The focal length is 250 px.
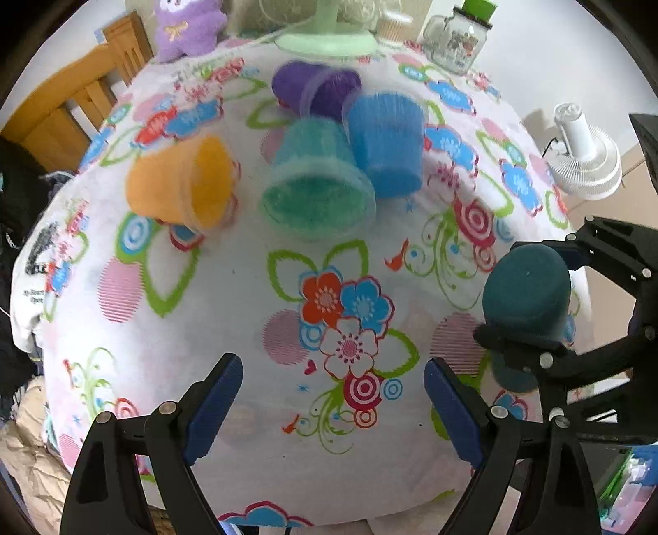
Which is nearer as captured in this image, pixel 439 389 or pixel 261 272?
pixel 439 389

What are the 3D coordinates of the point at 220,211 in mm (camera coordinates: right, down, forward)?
(-86, -58, 176)

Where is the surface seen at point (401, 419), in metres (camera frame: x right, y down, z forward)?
(0.053, 0.100, 0.168)

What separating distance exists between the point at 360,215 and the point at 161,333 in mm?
173

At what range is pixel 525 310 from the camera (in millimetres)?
103

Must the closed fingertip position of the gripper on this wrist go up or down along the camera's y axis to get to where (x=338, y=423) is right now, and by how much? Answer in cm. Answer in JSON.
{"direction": "down", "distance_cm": 6.3}

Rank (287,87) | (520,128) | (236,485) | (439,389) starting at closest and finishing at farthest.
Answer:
(439,389) < (236,485) < (287,87) < (520,128)

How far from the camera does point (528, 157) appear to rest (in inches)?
10.44

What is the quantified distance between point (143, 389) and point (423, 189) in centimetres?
30.2

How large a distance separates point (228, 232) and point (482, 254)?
22.6cm

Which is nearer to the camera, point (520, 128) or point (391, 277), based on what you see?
point (391, 277)

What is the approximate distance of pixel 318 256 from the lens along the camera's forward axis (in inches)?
7.43

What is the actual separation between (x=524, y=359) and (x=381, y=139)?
16.8cm

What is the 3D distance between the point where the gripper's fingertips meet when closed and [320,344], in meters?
0.04

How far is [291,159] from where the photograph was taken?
0.13 m

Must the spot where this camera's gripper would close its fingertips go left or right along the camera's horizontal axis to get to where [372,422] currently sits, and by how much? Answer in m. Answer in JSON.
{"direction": "right", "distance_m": 0.031}

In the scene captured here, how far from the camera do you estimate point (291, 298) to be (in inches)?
7.06

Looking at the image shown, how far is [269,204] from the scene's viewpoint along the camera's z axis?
152 millimetres

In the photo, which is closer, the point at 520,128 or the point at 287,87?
the point at 287,87

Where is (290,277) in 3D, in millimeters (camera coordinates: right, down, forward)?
(-30, -7, 183)

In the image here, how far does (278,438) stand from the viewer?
0.16m

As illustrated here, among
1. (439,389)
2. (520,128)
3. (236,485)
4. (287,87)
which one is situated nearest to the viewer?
(439,389)

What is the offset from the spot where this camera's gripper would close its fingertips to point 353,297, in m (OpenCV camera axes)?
(0.016, -0.027, 0.054)

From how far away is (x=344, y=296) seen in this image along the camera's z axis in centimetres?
18.4

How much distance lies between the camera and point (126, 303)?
0.16 metres

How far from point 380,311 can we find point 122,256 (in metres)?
0.23

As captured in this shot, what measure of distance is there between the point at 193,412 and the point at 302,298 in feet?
0.40
